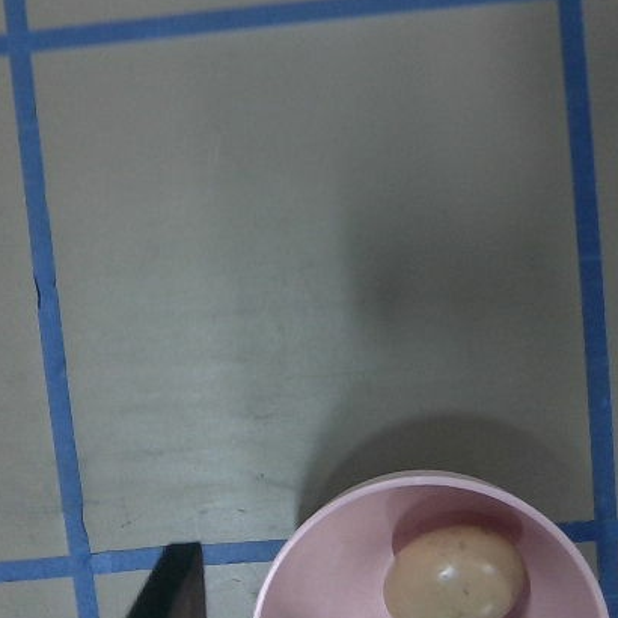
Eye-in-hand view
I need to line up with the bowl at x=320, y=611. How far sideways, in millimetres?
left: 29 millimeters
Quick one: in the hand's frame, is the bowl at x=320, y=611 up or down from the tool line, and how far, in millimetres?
down: 92 millimeters
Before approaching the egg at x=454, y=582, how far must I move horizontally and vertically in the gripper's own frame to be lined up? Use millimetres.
right: 27 millimeters, down: 68 millimeters
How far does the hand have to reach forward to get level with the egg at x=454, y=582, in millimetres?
about 116 millimeters
